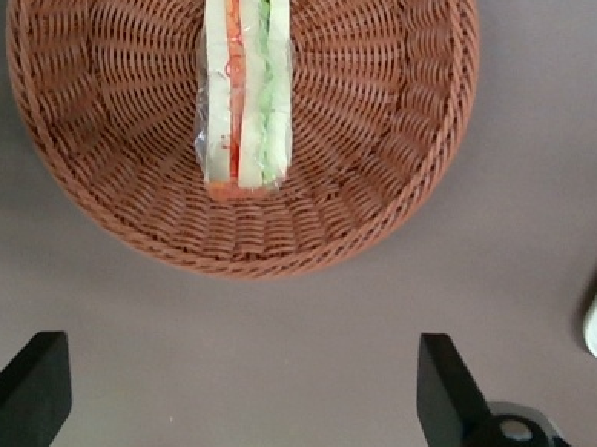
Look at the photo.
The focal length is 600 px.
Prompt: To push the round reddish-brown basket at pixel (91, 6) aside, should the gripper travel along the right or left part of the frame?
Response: Left

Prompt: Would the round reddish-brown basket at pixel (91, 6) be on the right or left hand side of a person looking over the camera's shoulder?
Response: Left

